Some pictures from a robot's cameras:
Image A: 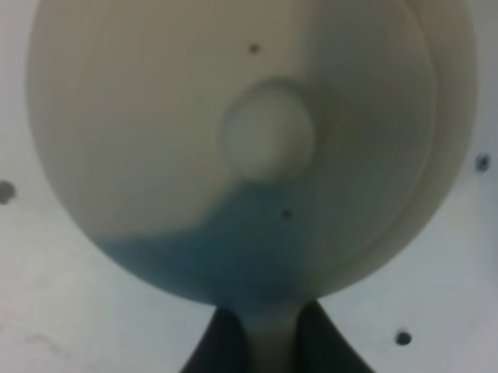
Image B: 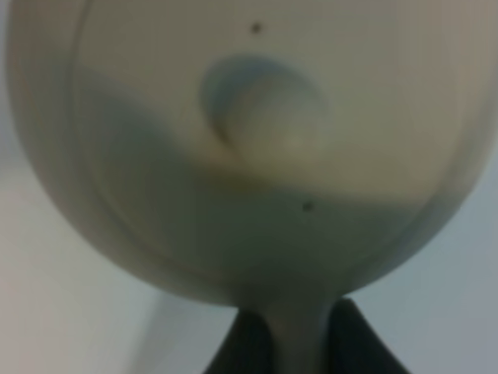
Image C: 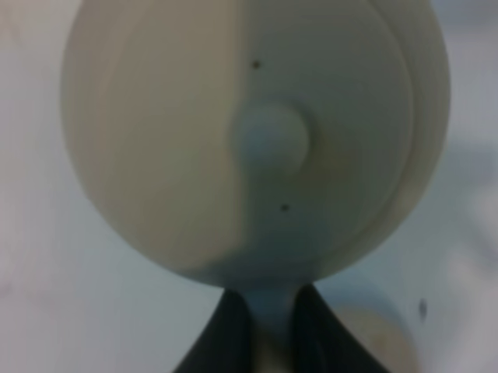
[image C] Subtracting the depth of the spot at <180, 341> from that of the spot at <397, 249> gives 37 millimetres.
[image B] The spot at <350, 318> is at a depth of 106 millimetres.
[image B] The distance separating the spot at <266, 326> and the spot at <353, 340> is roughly 16 millimetres.
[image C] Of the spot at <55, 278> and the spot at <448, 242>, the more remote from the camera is the spot at <448, 242>.
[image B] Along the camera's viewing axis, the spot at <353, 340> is 97 millimetres out.
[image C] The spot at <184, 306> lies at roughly 225 millimetres from the camera.
